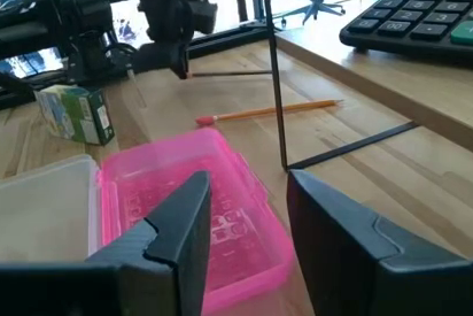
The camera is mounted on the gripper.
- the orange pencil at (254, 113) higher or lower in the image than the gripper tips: higher
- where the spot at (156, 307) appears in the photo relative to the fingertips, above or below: below
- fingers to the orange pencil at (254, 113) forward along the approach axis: 38 centimeters
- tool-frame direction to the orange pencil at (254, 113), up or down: down
